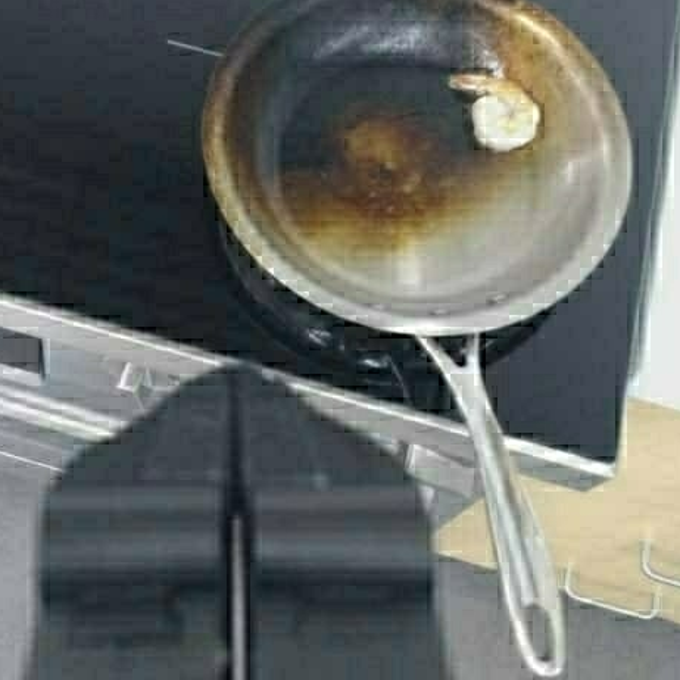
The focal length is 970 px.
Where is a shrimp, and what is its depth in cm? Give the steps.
Position in the image: (507, 117)
Opposite edges: (473, 118), (524, 92)
Size in pixels = √((524 − 473)² + (118 − 92)²) = 57 px
Real size ≈ 3.0 cm
Depth = focal length × real size ÷ size in pixels = 970 × 3.0 ÷ 57 = 51.1 cm
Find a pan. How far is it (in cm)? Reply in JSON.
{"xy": [418, 150], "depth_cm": 50.3}
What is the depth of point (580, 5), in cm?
52.9
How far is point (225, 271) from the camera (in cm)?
46.7
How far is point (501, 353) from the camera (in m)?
0.509
